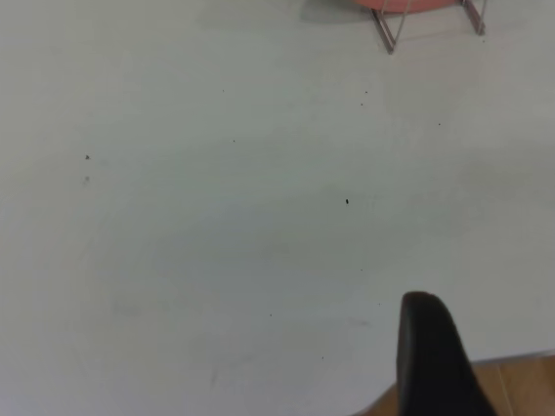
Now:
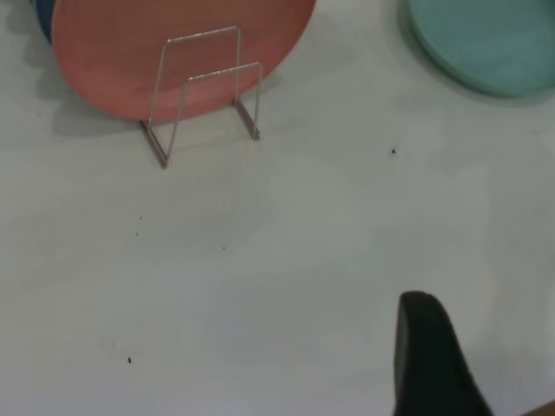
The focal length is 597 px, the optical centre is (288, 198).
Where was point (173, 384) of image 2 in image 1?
[382, 228]
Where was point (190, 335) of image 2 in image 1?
[401, 192]
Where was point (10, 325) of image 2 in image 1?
[254, 162]
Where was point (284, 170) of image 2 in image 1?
[506, 64]
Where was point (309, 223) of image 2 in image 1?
[527, 112]
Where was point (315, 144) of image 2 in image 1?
[541, 42]
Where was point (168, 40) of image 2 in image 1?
out of view
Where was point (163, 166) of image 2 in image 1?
[390, 52]
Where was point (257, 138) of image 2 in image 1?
[482, 33]
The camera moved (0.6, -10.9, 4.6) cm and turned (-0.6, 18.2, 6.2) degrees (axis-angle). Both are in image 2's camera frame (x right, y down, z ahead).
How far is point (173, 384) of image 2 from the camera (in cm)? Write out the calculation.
Match in image 1: (382, 228)
Lens distortion: small
Corrected for the turn = (382, 228) rotated by (0.6, -18.2, -6.2) degrees = (193, 222)
Parallax in y = 222 − 384 = -162 px
Pixels from centre = 222 − 198 = 24 px
Depth = (focal length × move down − pixels from centre × move ahead) / parallax = (597 × (-10.9) − 24 × 4.6) / (-162) = (-6507.3 − 110.4) / (-162) = -6617.7 / (-162) = 40.9 cm
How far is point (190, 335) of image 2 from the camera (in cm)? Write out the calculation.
Match in image 1: (401, 192)
Lens distortion: small
Corrected for the turn = (401, 192) rotated by (0.6, -18.2, -6.2) degrees = (208, 184)
Parallax in y = 184 − 335 = -151 px
Pixels from centre = 184 − 198 = -14 px
Depth = (focal length × move down − pixels from centre × move ahead) / parallax = (597 × (-10.9) − (-14) × 4.6) / (-151) = (-6507.3 − (-64.4)) / (-151) = -6442.9 / (-151) = 42.7 cm
